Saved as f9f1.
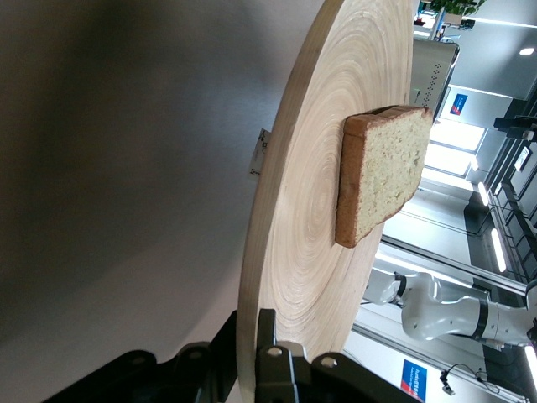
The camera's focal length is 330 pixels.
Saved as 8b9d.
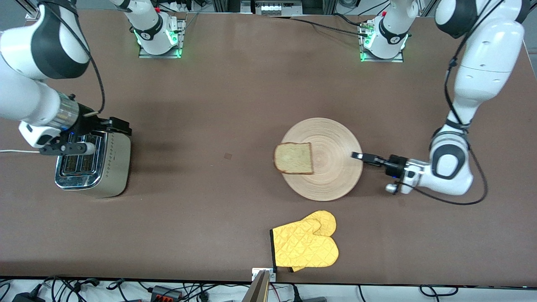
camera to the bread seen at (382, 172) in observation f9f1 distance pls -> 0.231m
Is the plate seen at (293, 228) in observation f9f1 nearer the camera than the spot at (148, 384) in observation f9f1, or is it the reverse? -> the spot at (148, 384) in observation f9f1
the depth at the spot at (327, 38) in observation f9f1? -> 0.130m
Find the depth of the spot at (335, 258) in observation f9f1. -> 0.255m
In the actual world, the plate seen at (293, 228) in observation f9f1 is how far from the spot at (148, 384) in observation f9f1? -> 0.101m
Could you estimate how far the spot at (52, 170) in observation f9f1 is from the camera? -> 0.139m
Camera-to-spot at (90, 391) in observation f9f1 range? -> 0.097m
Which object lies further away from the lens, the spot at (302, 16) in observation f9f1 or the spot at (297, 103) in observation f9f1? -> the spot at (302, 16) in observation f9f1
